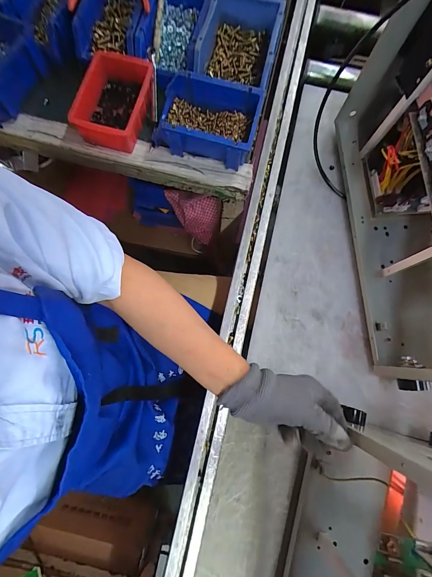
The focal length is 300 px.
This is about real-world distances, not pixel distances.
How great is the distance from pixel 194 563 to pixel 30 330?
40.5 cm

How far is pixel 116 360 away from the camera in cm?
49.3

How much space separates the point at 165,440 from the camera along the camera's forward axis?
549 mm

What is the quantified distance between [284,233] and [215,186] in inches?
5.57

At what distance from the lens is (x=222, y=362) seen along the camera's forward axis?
325 mm

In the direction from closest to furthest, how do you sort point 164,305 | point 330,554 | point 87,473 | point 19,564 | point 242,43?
point 164,305, point 330,554, point 87,473, point 242,43, point 19,564

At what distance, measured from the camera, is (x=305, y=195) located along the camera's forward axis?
53.4 cm

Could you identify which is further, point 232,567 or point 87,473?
point 87,473

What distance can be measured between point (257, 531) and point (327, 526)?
9.6 cm

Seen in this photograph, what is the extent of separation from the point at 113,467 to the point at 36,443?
1.045ft

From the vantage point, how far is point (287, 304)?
0.498m

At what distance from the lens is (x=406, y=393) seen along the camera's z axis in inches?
18.71

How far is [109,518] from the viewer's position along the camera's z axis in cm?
91.6

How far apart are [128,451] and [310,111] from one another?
2.323ft

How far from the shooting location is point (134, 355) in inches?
20.59

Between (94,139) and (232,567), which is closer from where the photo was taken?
(232,567)

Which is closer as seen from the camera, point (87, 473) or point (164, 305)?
point (164, 305)

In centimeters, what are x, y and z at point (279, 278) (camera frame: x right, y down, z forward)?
(10.6, -1.7, 50.6)

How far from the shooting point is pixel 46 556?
0.750m

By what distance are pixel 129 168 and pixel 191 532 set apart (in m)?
0.568

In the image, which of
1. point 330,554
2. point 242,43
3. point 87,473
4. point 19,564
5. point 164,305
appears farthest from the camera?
point 19,564

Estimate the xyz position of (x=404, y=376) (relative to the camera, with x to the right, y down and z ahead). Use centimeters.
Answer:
(24.7, 11.4, 39.5)

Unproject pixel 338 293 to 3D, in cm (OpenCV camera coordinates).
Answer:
(20.4, 0.9, 50.3)
